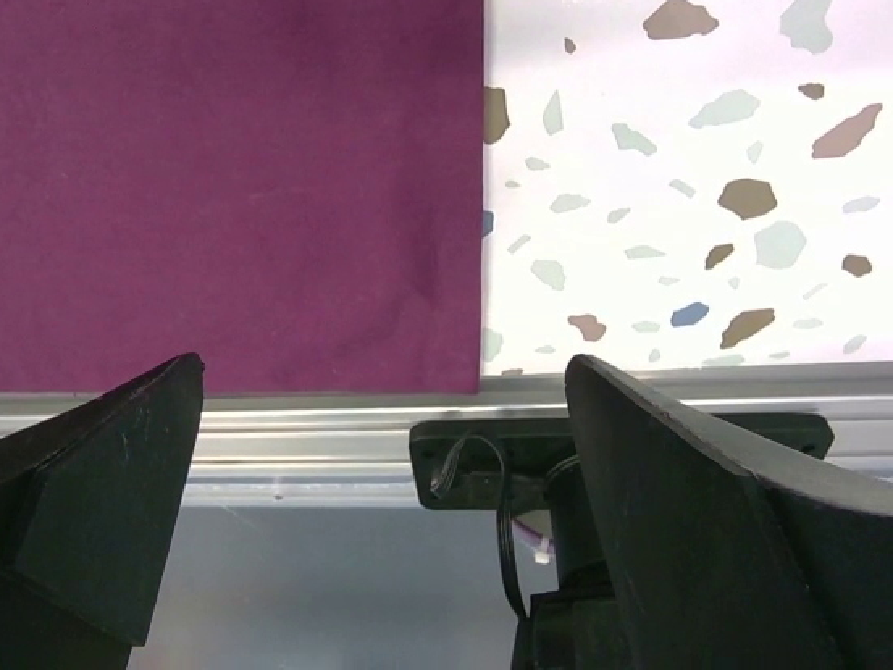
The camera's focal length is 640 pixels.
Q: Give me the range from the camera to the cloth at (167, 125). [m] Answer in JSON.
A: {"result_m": 0.221}
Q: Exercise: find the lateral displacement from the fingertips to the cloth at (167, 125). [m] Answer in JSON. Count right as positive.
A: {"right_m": -0.076}
